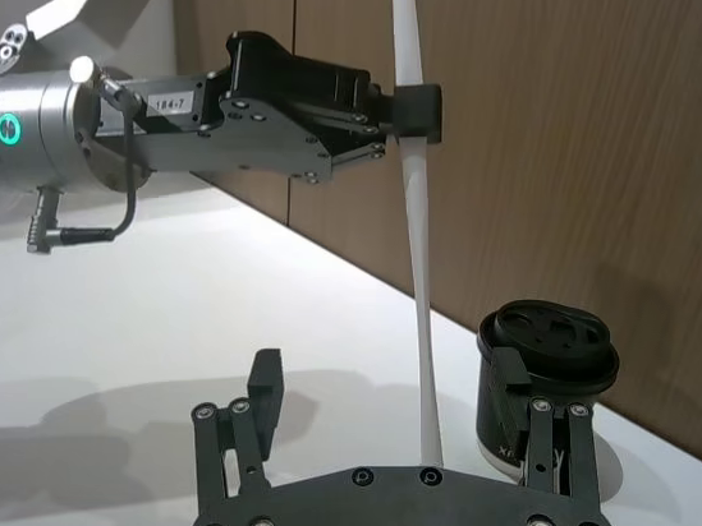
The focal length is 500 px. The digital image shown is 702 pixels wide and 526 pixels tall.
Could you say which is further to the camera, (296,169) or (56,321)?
(56,321)

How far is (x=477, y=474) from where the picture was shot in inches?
13.97

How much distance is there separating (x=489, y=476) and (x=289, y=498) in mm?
278

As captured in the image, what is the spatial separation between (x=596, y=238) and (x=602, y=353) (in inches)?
5.06

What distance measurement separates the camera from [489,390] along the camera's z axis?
33.5 cm

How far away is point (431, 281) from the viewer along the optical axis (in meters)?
0.553

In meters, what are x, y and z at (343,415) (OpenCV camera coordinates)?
(-0.006, 0.121, 0.400)

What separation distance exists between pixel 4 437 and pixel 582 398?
392 millimetres

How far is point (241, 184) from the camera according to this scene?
0.844 metres

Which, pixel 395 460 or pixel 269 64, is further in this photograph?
pixel 395 460

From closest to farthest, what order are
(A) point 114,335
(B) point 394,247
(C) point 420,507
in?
(C) point 420,507, (A) point 114,335, (B) point 394,247

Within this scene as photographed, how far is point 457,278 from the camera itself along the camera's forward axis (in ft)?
1.723

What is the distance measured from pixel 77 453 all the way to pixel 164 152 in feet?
0.798

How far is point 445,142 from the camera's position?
49.5 centimetres

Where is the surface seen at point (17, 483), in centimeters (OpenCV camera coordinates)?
(-21.5, 14.2, 32.3)

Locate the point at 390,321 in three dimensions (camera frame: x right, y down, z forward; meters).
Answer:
(0.042, 0.061, 0.533)

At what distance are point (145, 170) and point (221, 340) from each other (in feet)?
0.859

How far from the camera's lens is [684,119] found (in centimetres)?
33.7

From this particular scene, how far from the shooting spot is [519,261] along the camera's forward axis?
0.461 m

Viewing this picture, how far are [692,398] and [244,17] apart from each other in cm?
71.0

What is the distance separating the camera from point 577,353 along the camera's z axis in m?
0.305

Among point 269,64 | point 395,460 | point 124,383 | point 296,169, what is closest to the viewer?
point 269,64
